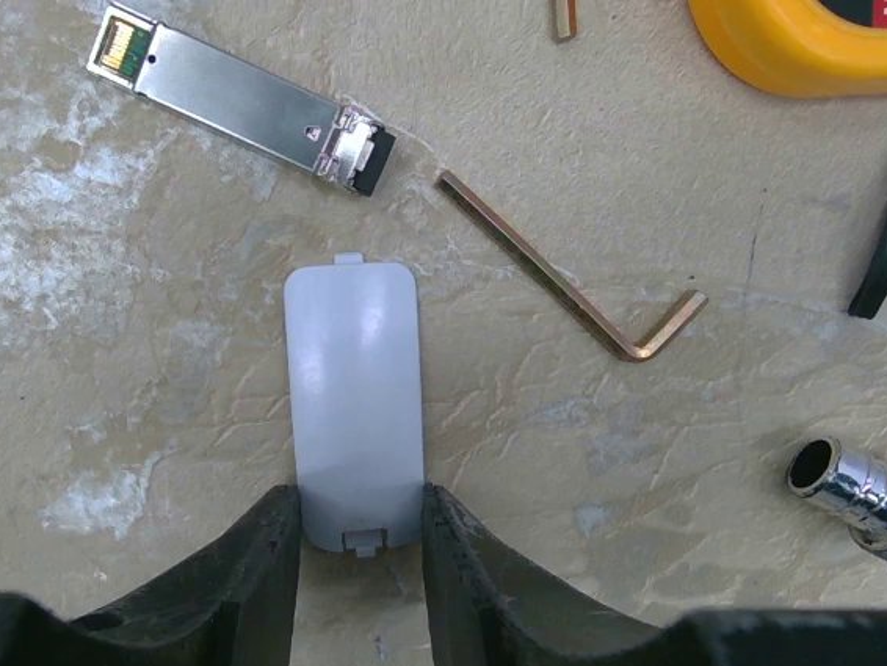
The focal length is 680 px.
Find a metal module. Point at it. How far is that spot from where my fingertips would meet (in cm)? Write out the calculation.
Where the fingertips would meet: at (361, 506), depth ≈ 14.8 cm
Metal module: at (242, 96), depth ≈ 12.5 cm
Forward = object depth - fingertip depth = 12.5 - 14.8 = -2.3 cm
Right of the fingertips ≈ -2.2 cm
Down from the fingertips ≈ -7.9 cm
Total distance = sqrt(forward^2 + right^2 + down^2) = sqrt((-2.3)^2 + (-2.2)^2 + (-7.9)^2) = 8.5 cm
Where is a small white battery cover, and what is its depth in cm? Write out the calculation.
Position in the image: (354, 392)
Edge pixels: (348, 252), (362, 556)
Apparent size = sqrt((362 - 348)^2 + (556 - 252)^2) = 304 px
True size ≈ 6.6 cm
Distance from the camera = focal length * true size / apparent size = 680 * 6.6 / 304 = 14.8 cm
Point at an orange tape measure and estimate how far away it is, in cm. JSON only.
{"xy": [853, 39], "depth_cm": 12.0}
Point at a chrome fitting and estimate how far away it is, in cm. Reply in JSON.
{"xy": [879, 497], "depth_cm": 14.4}
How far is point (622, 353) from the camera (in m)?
0.148
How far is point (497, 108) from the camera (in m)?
0.138
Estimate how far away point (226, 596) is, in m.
0.083
